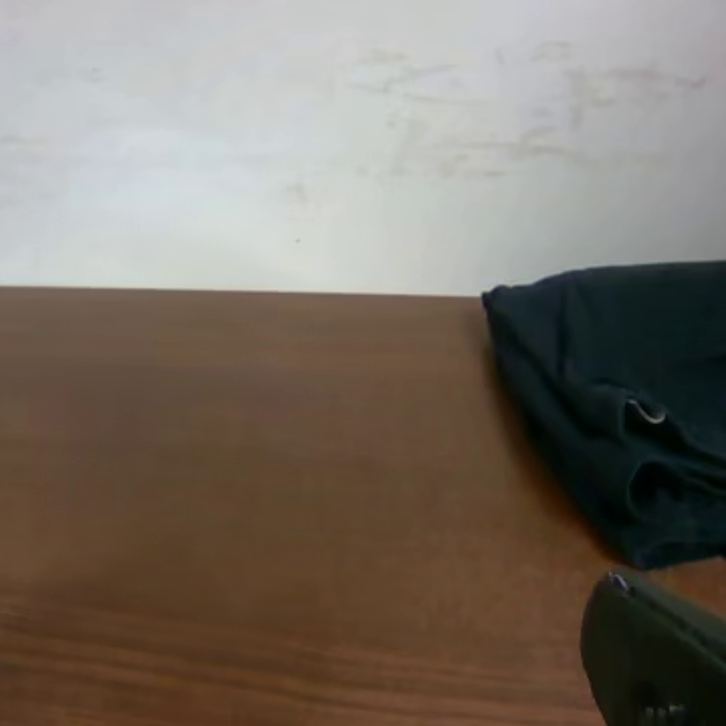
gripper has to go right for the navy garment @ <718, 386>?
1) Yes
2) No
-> 1) Yes
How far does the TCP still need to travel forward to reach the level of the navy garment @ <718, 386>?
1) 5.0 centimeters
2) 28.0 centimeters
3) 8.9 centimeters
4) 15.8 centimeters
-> 2) 28.0 centimeters
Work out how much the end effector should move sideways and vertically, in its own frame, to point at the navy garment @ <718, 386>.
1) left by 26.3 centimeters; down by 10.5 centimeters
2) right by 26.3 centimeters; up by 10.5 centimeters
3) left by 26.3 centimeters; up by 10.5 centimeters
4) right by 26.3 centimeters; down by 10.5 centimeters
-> 4) right by 26.3 centimeters; down by 10.5 centimeters
